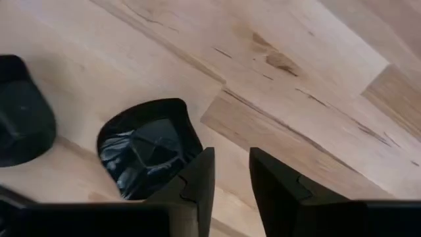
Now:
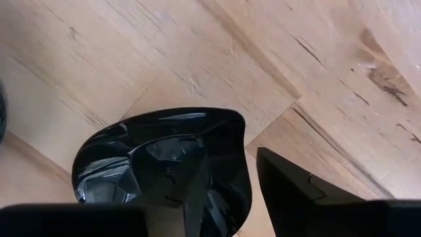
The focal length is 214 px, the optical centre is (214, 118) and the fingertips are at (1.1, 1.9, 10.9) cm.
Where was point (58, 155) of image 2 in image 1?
[87, 142]
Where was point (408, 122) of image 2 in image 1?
[303, 87]
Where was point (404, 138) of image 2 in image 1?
[303, 97]
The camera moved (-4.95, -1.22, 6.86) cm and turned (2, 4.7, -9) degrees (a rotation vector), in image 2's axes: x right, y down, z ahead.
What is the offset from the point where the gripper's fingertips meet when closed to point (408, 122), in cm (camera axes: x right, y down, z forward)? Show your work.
Match in image 1: (303, 87)
Lens distortion: small
Without the rotation = (303, 87) rotated by (-2, -4.7, 9) degrees = (286, 108)
Shift in x = 286 - 408 = -122 px
Pixels from centre = 286 - 214 = 72 px
Depth = (focal length * move right - pixels from centre * move ahead) / shift = (214 * (-4.95) - 72 * 6.86) / (-122) = (-1059.3 - 493.92) / (-122) = -1553.22 / (-122) = 12.7 cm
Right of the camera: about 11.7 cm
Down from the camera: about 0.2 cm
Offset = (right, down, depth) - fingertips = (11.7, 0.2, 12.7) - (1.1, 1.9, 10.9) = (10.6, -1.7, 1.8) cm
Would closing now pinch that exact spot? no
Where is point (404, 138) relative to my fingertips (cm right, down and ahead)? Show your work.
Match in image 1: (303, 97)
Lens distortion: small
Without the rotation = (303, 97) rotated by (-2, -4.7, 9) degrees = (284, 117)
Shift in x = 284 - 404 = -120 px
Pixels from centre = 284 - 214 = 70 px
Depth = (focal length * move right - pixels from centre * move ahead) / shift = (214 * (-4.95) - 70 * 6.86) / (-120) = (-1059.3 - 480.2) / (-120) = -1539.5 / (-120) = 12.8 cm
Right of the camera = (x - centre x) * depth / focal length = (404 - 214) * 12.8 / 214 = 11.4 cm
Down from the camera = (y - centre y) * depth / focal length = (138 - 118) * 12.8 / 214 = 1.2 cm
Offset = (right, down, depth) - fingertips = (11.4, 1.2, 12.8) - (1.1, 1.9, 10.9) = (10.3, -0.7, 1.9) cm
Would closing now pinch that exact spot? no
